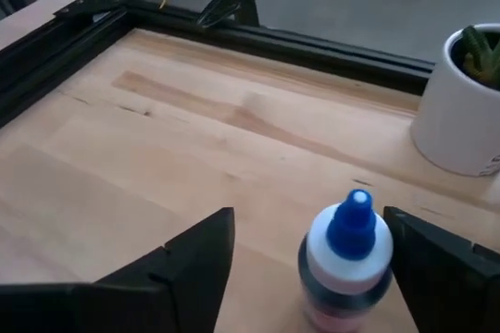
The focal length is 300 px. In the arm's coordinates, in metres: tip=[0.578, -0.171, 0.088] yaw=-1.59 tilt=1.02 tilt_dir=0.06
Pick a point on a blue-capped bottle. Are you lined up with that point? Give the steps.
Blue-capped bottle: at (345, 249)
Going straight down, the gripper lands at: (313, 218)
Error right in the image ≈ 0.009 m
Error up in the image ≈ -0.018 m
Image right, in the arm's axes = (cos(yaw), sin(yaw)) = (cos(-1.59), sin(-1.59)) = (-0.019, -1.000)
Image up, in the arm's axes = (-sin(yaw), cos(yaw)) = (1.000, -0.019)
Move = error right * image right + error up * image up = 0.009 * (-0.019, -1.000) + (-0.018) * (1.000, -0.019) = (-0.018, -0.009) m
Target = tip + move = (0.578, -0.171) + (-0.018, -0.009) = (0.560, -0.180) m
Distance to move = sqrt((-0.018)^2 + (-0.009)^2) = 0.02012 m
Lined up (within 0.02 m)? 0.02012 >= 0.02, so no
